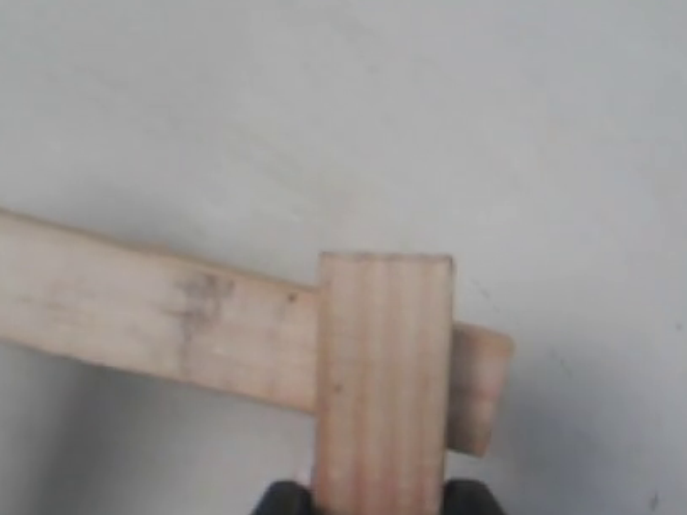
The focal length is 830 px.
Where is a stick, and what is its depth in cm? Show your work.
Pixel: (387, 304)
Endpoints: (317, 508), (438, 512)
Size in the image = √((438 − 317)² + (512 − 508)²) = 121 px
Physical size ≈ 1.5 cm
Depth = focal length × physical size ÷ size in the image = 830 × 1.5 ÷ 121 = 10.3 cm
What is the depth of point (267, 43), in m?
0.156
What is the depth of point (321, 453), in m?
0.101
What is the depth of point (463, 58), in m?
0.160
